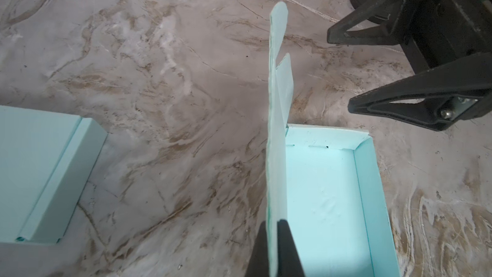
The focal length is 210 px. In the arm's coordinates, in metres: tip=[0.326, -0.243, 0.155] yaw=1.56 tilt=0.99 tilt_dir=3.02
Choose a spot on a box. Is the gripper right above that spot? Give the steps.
Box: at (39, 148)
Spot straight below the gripper: (247, 240)
Offset right in the picture ~ -0.193 m
Offset up in the picture ~ 0.068 m
Picture right, in the arm's axes = (cos(yaw), sin(yaw)) = (cos(1.56), sin(1.56)) = (0.011, 1.000)
Picture up, in the arm's axes = (-sin(yaw), cos(yaw)) = (-1.000, 0.011)
Move = offset right * picture right + offset up * picture up = -0.193 * (0.011, 1.000) + 0.068 * (-1.000, 0.011) = (-0.070, -0.192) m
New position = tip + move = (0.326, -0.243) + (-0.070, -0.192) = (0.256, -0.435) m
Distance to move = sqrt((-0.070)**2 + (-0.192)**2) = 0.204 m
Lined up (within 0.02 m)? 0.204 >= 0.02, so no
